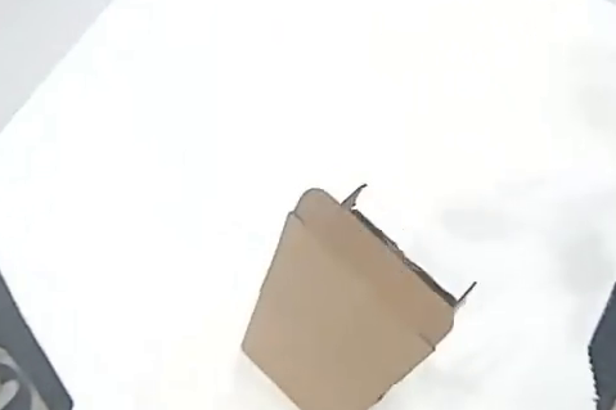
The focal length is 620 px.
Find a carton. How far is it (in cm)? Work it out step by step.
Pixel: (340, 327)
Opposite edges: (277, 245), (400, 380)
Size in pixels = sqrt((400 - 277)**2 + (380 - 245)**2) = 183 px
True size ~ 7.9 cm
Distance from the camera = focal length * true size / size in pixels = 620 * 7.9 / 183 = 26.8 cm
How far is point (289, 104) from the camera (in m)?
0.499
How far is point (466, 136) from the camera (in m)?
0.527
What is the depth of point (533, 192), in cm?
51.3
